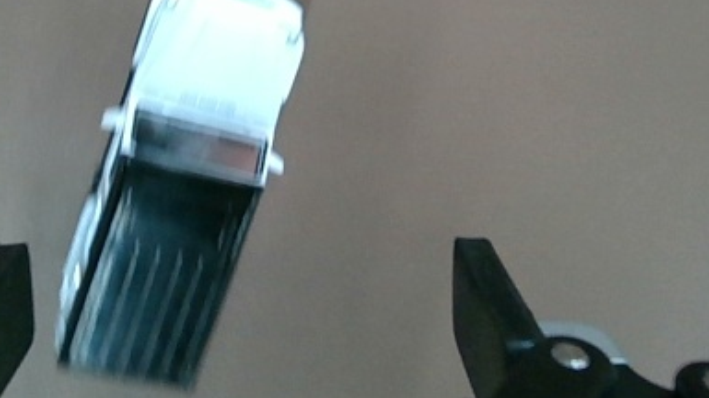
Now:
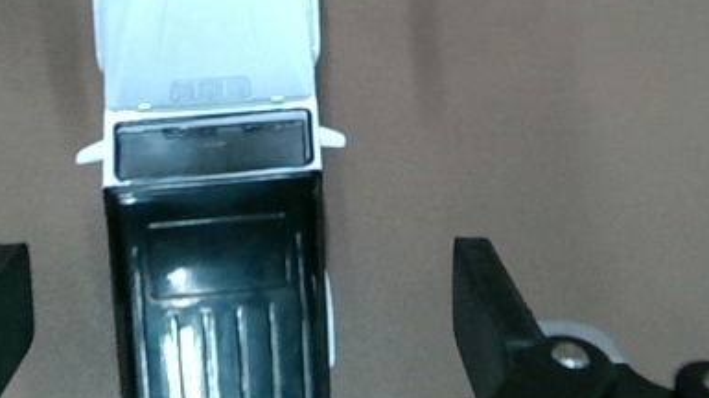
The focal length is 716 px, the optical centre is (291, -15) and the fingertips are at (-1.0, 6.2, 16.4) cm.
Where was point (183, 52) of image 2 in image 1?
[198, 73]
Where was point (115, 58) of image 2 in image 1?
[150, 59]
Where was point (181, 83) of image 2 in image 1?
[189, 94]
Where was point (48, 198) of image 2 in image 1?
[72, 138]
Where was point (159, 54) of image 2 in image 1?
[182, 68]
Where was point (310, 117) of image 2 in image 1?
[266, 146]
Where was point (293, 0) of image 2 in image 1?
[284, 62]
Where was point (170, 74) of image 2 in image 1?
[184, 85]
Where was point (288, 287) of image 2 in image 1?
[216, 252]
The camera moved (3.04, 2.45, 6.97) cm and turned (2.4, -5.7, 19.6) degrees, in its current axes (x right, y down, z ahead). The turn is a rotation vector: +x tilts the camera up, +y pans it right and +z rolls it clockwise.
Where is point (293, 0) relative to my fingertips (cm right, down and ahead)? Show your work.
Same point in image 1: (284, 62)
Lens distortion: small
With the camera's turn undone = (284, 62) rotated by (-2.4, 5.7, -19.6) degrees = (386, 78)
Shift in x = 386 - 293 = 93 px
Pixels from centre = 386 - 291 = 95 px
Depth = (focal length * move right - pixels from centre * move ahead) / shift = (716 * 3.04 - 95 * 6.97) / 93 = (2176.64 - 662.15) / 93 = 1514.49 / 93 = 16.3 cm
Right of the camera = (x - centre x) * depth / focal length = (293 - 291) * 16.3 / 716 = 0.0 cm
Down from the camera = (y - centre y) * depth / focal length = (0 - (-15)) * 16.3 / 716 = 0.3 cm
From the fingertips = (right, down, depth) - fingertips = (0.0, 0.3, 16.3) - (-1.0, 6.2, 16.4) = (1.0, -5.9, -0.1) cm
Would the fingertips close on that exact spot? no
